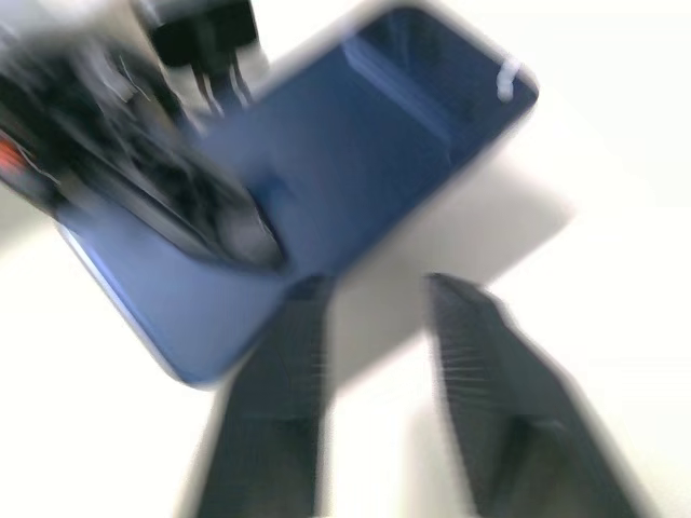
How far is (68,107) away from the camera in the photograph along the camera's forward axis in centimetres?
12.7

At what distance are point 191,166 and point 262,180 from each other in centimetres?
2.2

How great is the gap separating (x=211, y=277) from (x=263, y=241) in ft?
0.067

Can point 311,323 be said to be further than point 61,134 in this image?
No

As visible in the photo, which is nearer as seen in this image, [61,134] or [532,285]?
[61,134]

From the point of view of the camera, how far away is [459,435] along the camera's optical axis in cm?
7.7

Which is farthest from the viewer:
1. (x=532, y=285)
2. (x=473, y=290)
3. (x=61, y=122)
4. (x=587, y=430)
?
(x=532, y=285)

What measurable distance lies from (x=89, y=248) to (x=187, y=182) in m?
0.040

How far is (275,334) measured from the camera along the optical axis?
0.071 meters

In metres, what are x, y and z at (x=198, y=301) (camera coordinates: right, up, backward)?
(-0.043, -0.013, -0.129)

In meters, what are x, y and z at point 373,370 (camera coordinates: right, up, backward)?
(0.011, -0.039, -0.147)

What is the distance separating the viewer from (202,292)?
130 mm

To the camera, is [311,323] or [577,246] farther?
[577,246]

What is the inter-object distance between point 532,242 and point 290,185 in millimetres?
113

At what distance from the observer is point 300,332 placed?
7.1cm

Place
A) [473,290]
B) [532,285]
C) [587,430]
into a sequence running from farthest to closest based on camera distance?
[532,285], [473,290], [587,430]

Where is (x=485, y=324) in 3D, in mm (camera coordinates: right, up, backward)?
(26, -12, -75)

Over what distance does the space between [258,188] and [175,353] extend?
55mm

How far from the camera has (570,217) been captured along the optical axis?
7.65 inches

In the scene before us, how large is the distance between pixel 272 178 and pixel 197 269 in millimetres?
37

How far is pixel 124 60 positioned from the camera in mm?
142

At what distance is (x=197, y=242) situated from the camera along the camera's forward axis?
0.127m

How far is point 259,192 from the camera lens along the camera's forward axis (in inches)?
5.12
